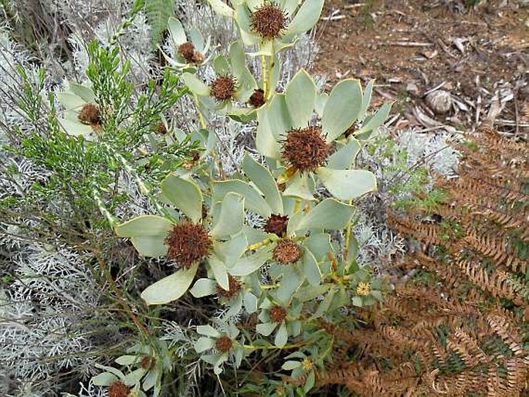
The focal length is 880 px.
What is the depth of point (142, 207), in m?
0.967
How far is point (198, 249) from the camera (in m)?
0.601
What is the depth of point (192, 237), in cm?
60.1
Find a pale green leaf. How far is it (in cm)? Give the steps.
Pixel: (341, 108)
Opposite edges: (327, 140), (355, 79)
Size in the image = √((355 − 327)² + (140 − 79)²) = 67 px
True size ≈ 4.7 cm
Depth = focal length × true size ÷ size in the image = 880 × 4.7 ÷ 67 = 61.7 cm
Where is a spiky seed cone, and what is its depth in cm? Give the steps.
Pixel: (188, 243)
Opposite edges: (167, 256), (207, 231)
Size in the image = √((207 − 167)² + (256 − 231)²) = 47 px
True size ≈ 3.2 cm
Depth = focal length × true size ÷ size in the image = 880 × 3.2 ÷ 47 = 59.9 cm
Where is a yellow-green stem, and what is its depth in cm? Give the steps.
Pixel: (347, 235)
Opposite edges: (347, 264), (350, 200)
Size in the image = √((350 − 347)² + (264 − 200)²) = 64 px
True size ≈ 5.6 cm
Depth = focal length × true size ÷ size in the image = 880 × 5.6 ÷ 64 = 77.0 cm
